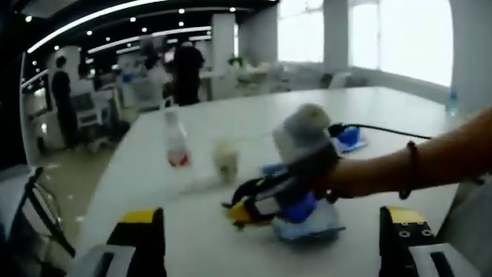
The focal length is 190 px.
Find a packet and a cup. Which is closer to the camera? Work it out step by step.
Packet: pixel (311, 227), depth ≈ 26.9 cm
Cup: pixel (226, 160), depth ≈ 35.8 cm
Depths: 26.9 < 35.8
Closer: packet
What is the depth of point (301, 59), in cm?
380.8
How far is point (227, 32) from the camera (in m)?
5.092
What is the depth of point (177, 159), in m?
0.324
